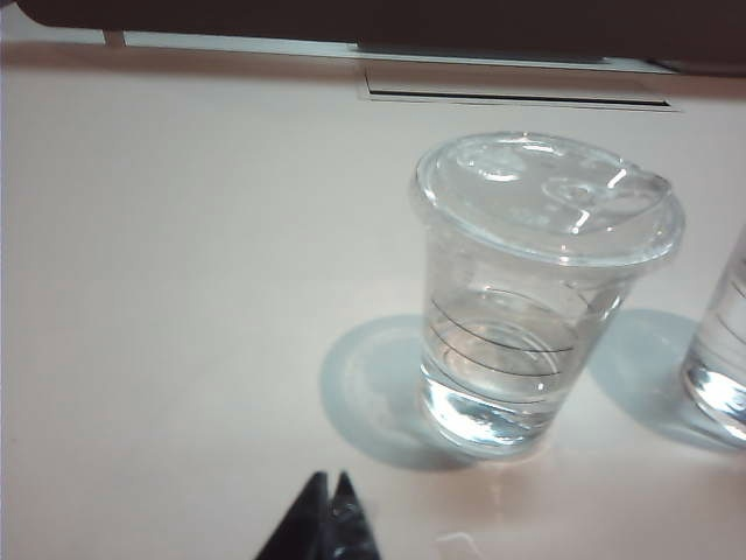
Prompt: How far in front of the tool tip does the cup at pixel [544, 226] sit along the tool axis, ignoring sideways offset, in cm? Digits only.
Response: 9.9

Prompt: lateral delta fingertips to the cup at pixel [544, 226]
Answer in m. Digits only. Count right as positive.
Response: 0.062

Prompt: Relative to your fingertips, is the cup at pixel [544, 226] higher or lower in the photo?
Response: higher

